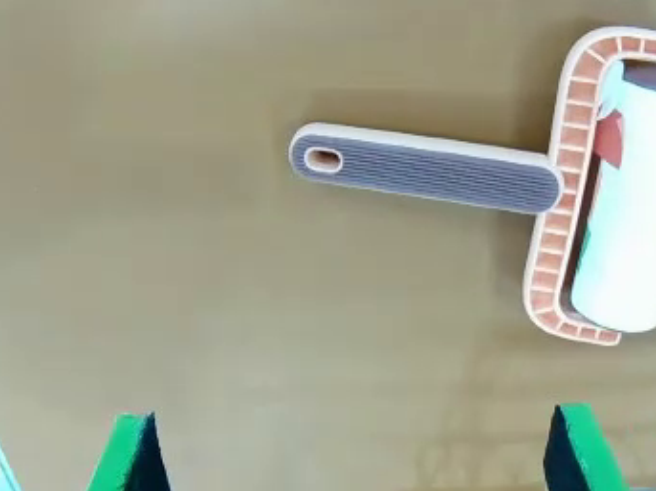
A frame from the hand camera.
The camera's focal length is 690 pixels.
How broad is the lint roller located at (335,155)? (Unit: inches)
1.0 in.

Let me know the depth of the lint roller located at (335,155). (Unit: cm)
29.7 cm.

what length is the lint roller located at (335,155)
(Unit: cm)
11.5 cm.

